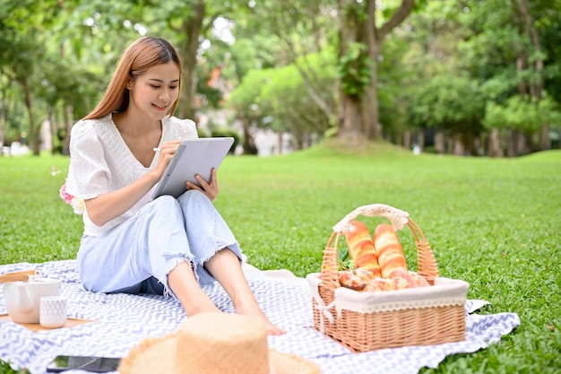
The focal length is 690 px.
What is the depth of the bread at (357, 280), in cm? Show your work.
Endpoints: (338, 276), (373, 276)
Actual span ~ 13.2 cm
Apparent span = 373 - 338 = 35 px
Distance from the camera = focal length * actual span / apparent span = 690 * 13.2 / 35 = 260.2 cm
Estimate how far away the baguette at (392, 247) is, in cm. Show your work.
Endpoints: (381, 223), (395, 272)
Actual span ~ 20.7 cm
Apparent span = sqrt((395 - 381)**2 + (272 - 223)**2) = 51 px
Distance from the camera = focal length * actual span / apparent span = 690 * 20.7 / 51 = 280.1 cm
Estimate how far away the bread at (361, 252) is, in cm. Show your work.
Endpoints: (357, 220), (373, 275)
Actual span ~ 23.8 cm
Apparent span = sqrt((373 - 357)**2 + (275 - 220)**2) = 57 px
Distance from the camera = focal length * actual span / apparent span = 690 * 23.8 / 57 = 288.1 cm
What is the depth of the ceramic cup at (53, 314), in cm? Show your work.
Endpoints: (53, 296), (53, 328)
Actual span ~ 12.2 cm
Apparent span = 328 - 296 = 32 px
Distance from the camera = focal length * actual span / apparent span = 690 * 12.2 / 32 = 263.1 cm
